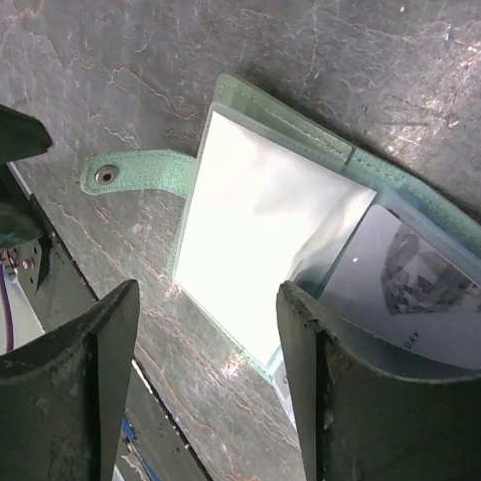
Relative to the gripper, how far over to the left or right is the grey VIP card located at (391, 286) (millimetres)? For the fingers to line up with the grey VIP card located at (391, 286), the hand should shift 51 millimetres to the right.
